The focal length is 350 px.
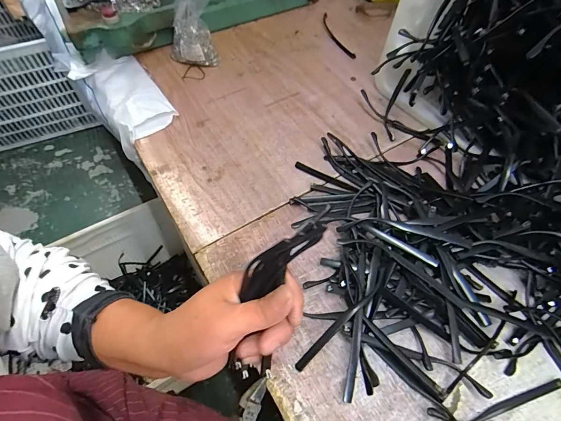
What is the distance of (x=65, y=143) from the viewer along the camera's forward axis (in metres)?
1.478

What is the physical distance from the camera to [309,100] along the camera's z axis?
53.1 cm

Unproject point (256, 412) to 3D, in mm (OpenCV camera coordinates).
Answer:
(-18, 147, 252)

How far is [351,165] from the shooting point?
1.501ft

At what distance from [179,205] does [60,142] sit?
4.448ft

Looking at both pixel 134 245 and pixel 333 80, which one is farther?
pixel 134 245

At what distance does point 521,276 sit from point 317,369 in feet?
0.825

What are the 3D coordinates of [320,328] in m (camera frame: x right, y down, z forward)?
(0.040, 0.119, 0.349)

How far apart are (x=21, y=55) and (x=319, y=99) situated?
3.908 feet

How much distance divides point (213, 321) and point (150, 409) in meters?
0.226

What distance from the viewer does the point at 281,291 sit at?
0.780ft

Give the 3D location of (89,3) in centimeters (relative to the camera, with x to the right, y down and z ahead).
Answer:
(-30.3, -32.7, 55.0)

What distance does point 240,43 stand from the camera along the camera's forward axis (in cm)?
60.8

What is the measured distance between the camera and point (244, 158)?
1.543 ft

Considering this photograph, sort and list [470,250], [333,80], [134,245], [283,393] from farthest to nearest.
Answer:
[134,245], [333,80], [470,250], [283,393]

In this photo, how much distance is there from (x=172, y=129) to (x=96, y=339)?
1.041ft

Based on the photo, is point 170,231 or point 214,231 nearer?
point 214,231

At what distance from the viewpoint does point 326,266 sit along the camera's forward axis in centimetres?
38.4

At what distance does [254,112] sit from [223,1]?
0.233 meters

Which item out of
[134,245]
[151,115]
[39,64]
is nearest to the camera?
[151,115]

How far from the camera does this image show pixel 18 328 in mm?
268

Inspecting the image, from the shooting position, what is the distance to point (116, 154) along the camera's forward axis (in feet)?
4.725

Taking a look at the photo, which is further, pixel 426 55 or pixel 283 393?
pixel 426 55
